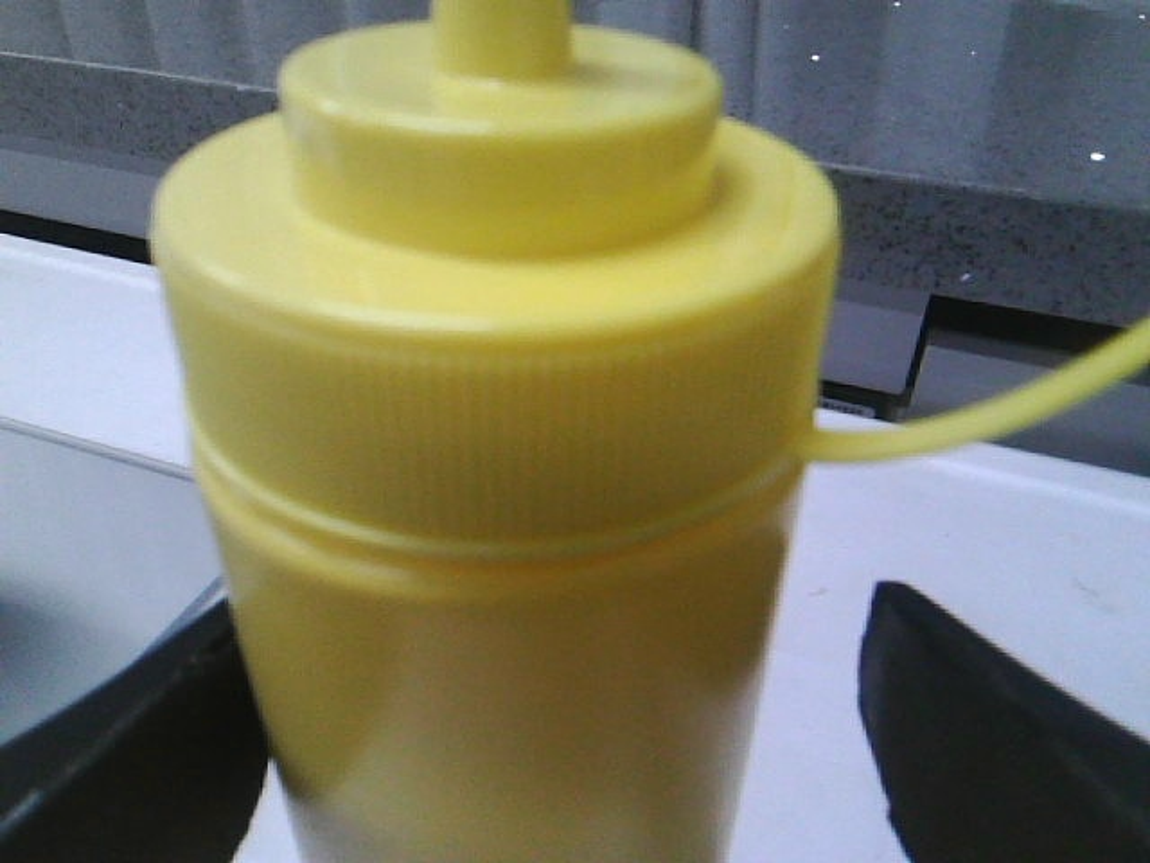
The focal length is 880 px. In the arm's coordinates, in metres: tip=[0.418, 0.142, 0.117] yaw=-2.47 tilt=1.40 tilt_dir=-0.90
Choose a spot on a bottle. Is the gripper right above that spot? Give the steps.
Bottle: at (500, 297)
Where the gripper would land: (592, 653)
Error right in the picture ≈ -0.007 m
Error up in the picture ≈ -0.029 m (as if seen from straight overhead; perspective puts the point's pixel above the landing spot)
Picture right, in the arm's axes = (cos(yaw), sin(yaw)) = (cos(-2.47), sin(-2.47)) = (-0.783, -0.622)
Picture up, in the arm's axes = (-sin(yaw), cos(yaw)) = (0.622, -0.783)
Move = error right × picture right + error up × picture up = -0.007 × (-0.783, -0.622) + (-0.029) × (0.622, -0.783) = (-0.013, 0.027) m
New position = tip + move = (0.418, 0.142) + (-0.013, 0.027) = (0.405, 0.169) m
Length of the move = √((-0.013)² + 0.027²) = 0.030 m
Lined up (within 0.02 m)? 0.030 ≥ 0.02, so no
